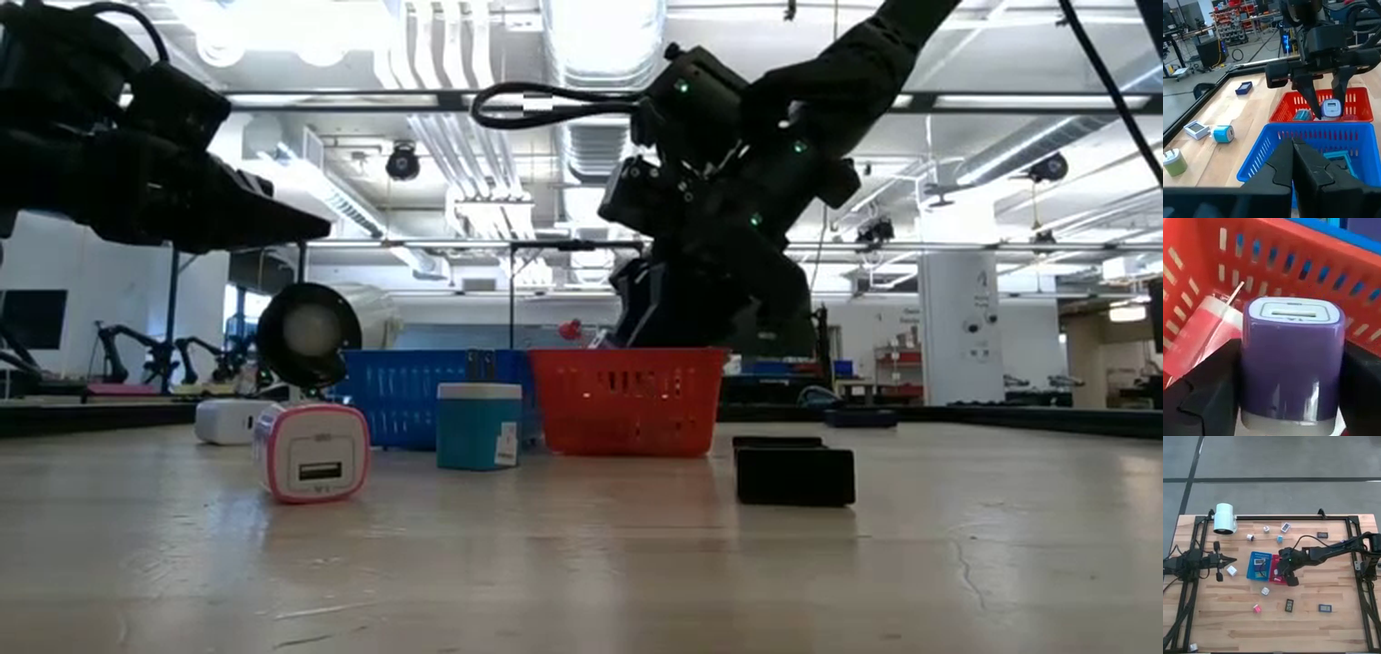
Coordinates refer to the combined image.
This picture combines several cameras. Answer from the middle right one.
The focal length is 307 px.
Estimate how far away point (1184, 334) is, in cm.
11.9
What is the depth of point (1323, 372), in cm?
8.4
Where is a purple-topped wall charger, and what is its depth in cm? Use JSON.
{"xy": [1292, 361], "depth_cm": 8.3}
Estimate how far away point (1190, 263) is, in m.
0.126
